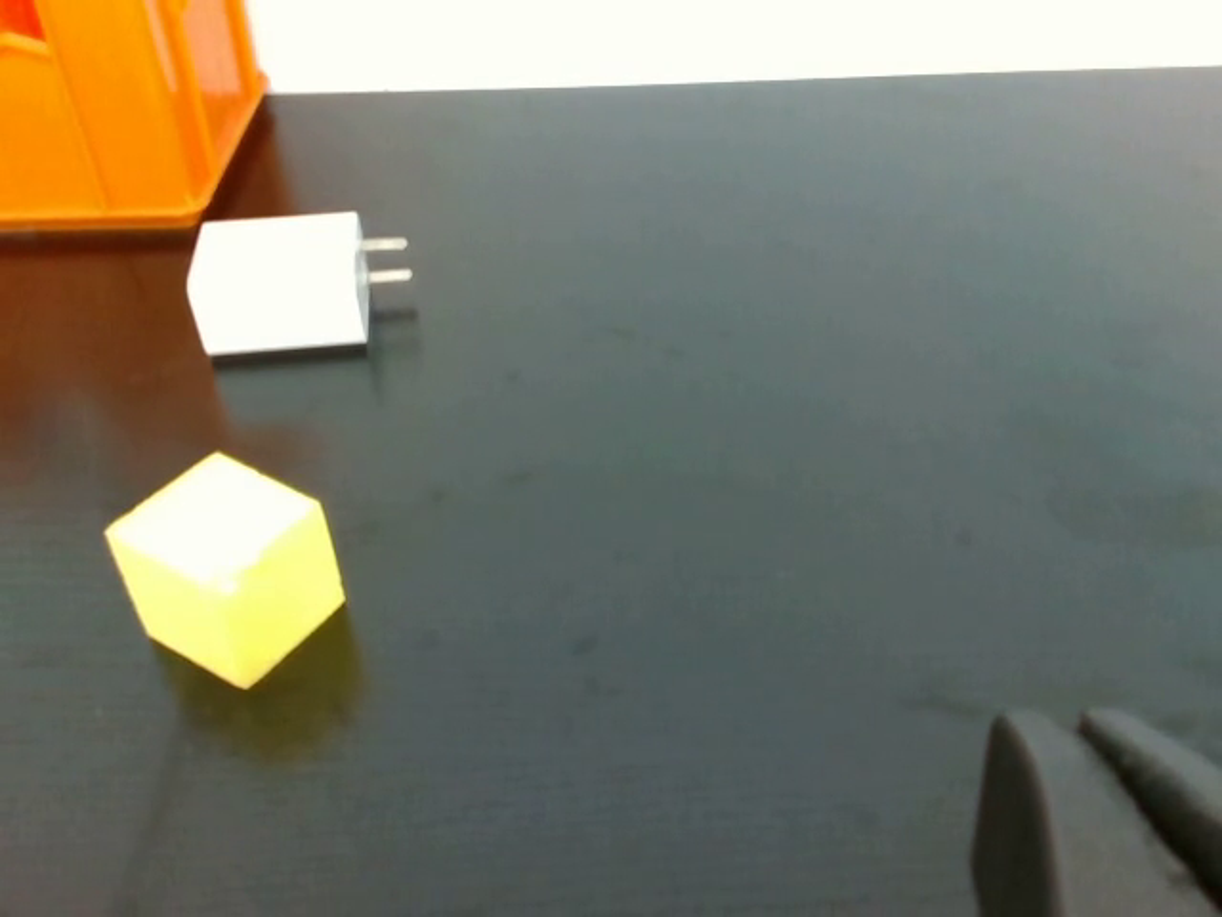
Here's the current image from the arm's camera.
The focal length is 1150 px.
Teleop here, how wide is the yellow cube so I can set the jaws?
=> Approx. 0.056 meters
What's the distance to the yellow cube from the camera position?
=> Approx. 0.266 meters
